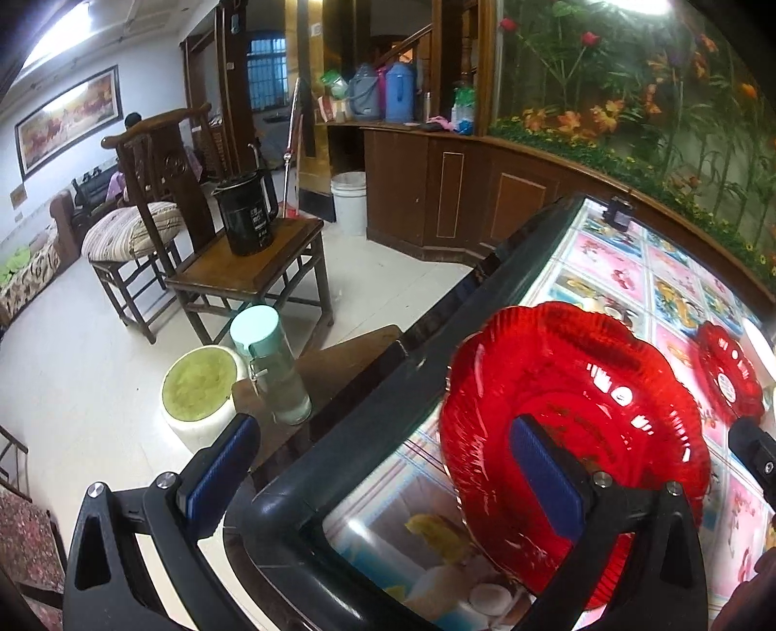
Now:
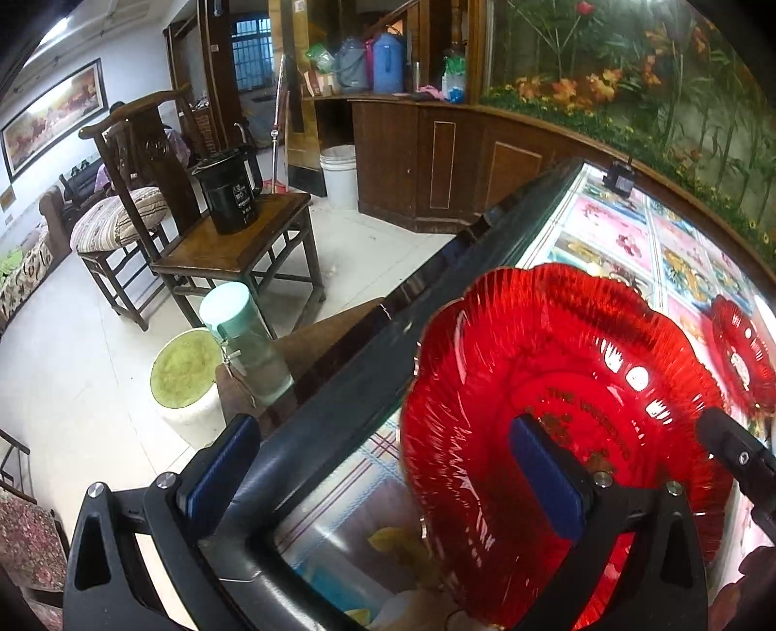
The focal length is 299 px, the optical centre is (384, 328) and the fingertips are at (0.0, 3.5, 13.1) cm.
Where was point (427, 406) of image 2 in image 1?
[455, 415]
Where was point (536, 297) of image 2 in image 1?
[538, 330]
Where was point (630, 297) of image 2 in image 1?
[619, 329]
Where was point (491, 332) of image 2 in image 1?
[502, 359]
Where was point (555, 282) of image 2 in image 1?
[554, 317]
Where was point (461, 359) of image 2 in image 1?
[480, 380]
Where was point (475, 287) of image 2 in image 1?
[490, 323]
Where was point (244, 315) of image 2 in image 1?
[274, 337]
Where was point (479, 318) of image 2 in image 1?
[492, 348]
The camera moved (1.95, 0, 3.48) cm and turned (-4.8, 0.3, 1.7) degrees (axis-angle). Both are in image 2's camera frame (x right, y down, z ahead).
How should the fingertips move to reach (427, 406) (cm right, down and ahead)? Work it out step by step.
Same point in image 1: (455, 415)
Lens distortion: too large to triangulate
Depth by eye ~ 12.3 cm
Right of the camera = (x - centre x) * depth / focal length = (427 - 384) * 12.3 / 299 = 1.8 cm
Down from the camera = (y - centre y) * depth / focal length = (406 - 328) * 12.3 / 299 = 3.2 cm
Offset = (right, down, depth) - fingertips = (1.8, 3.2, 12.3) - (0.0, 3.5, 13.1) = (1.8, -0.3, -0.8) cm
Between the fingers? yes
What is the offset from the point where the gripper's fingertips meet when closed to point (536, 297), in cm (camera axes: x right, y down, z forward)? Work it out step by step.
Same point in image 1: (538, 330)
Lens distortion: too large to triangulate
Depth by eye ~ 17.0 cm
Right of the camera ~ 9.5 cm
Down from the camera ~ -2.0 cm
Offset = (right, down, depth) - fingertips = (9.5, -2.0, 17.0) - (0.0, 3.5, 13.1) = (9.5, -5.5, 3.9) cm
Between the fingers? no
